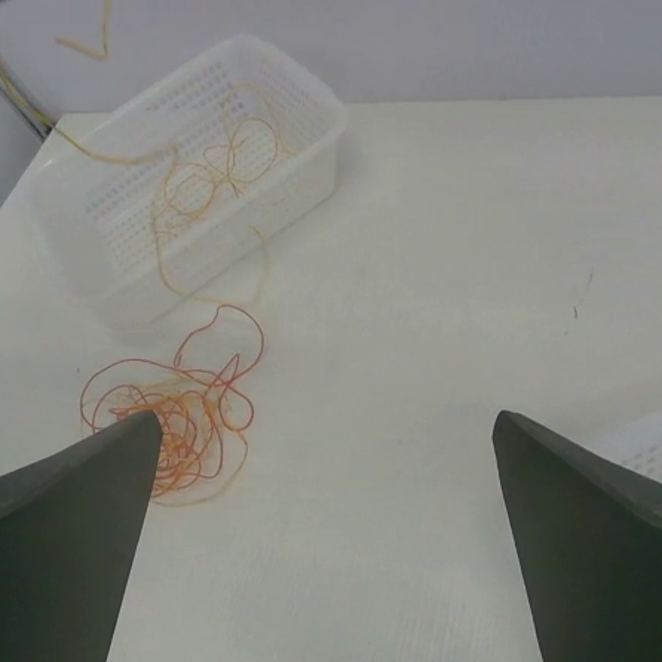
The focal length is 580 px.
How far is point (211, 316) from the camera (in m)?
0.643
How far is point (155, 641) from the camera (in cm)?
48.2
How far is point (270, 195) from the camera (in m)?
0.590
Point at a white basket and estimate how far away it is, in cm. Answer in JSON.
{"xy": [85, 207], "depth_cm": 73.5}
